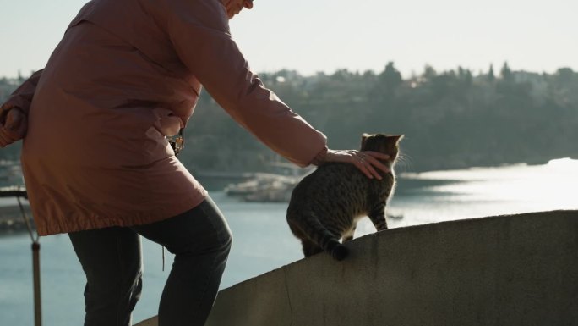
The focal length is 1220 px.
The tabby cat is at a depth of 3.39 m.
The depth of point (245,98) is 2.65 m.
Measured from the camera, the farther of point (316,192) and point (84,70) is point (316,192).
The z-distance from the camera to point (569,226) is 2.70 m.
